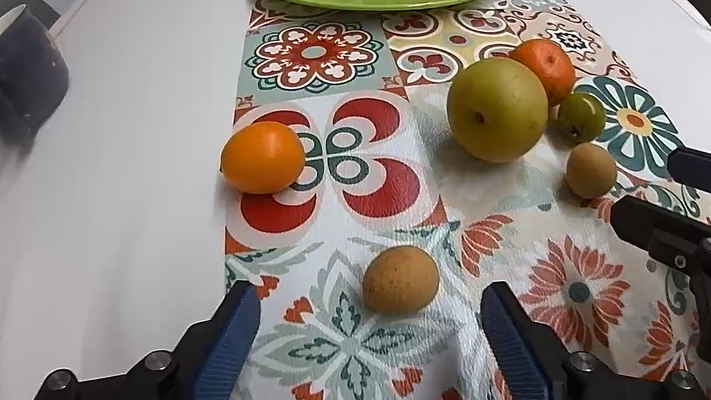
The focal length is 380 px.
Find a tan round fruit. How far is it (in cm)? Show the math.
Position in the image: (399, 279)
Opposite edges: (361, 281), (440, 281)
Size in pixels = 440 − 361 = 79 px
True size ≈ 2.8 cm
Depth = focal length × true size ÷ size in pixels = 380 × 2.8 ÷ 79 = 13.5 cm
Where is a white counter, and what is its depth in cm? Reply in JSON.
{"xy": [116, 152], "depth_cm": 19.1}
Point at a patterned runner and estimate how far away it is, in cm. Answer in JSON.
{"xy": [349, 359], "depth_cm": 13.0}
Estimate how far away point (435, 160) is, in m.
0.182
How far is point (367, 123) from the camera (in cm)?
19.7
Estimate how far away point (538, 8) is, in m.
0.281
